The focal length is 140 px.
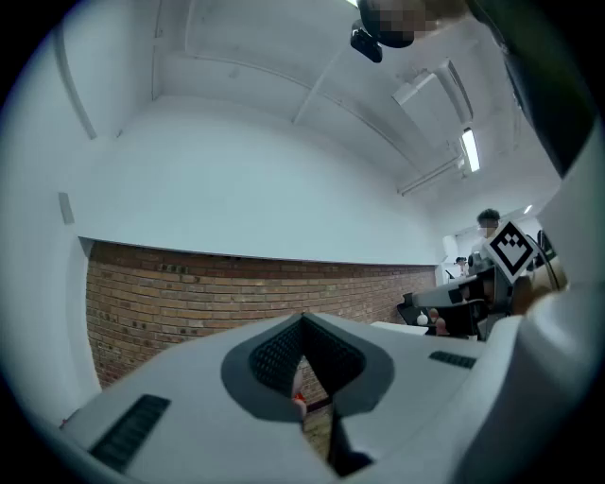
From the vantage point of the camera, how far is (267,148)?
1.174m

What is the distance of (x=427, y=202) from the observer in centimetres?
303.8

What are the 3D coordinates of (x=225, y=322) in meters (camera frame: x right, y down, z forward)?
(-0.520, 0.545, 0.822)

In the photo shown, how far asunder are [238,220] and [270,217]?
0.756 ft

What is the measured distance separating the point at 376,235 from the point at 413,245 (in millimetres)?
1184

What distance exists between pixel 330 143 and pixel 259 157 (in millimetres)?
1132

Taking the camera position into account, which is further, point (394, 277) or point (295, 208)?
point (394, 277)

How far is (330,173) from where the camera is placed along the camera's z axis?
1.496 meters

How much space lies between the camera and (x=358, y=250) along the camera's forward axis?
1.382 m

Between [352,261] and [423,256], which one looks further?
[423,256]

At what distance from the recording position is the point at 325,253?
3.845 feet

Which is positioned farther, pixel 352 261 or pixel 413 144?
pixel 413 144

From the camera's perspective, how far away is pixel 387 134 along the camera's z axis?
68.15 inches

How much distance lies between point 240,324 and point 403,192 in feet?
10.950

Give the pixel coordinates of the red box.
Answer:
(300, 397)

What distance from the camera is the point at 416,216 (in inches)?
101.77

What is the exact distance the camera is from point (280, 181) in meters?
1.148

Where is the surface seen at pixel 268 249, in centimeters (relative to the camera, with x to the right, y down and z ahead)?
(-22.9, 4.6, 95.6)
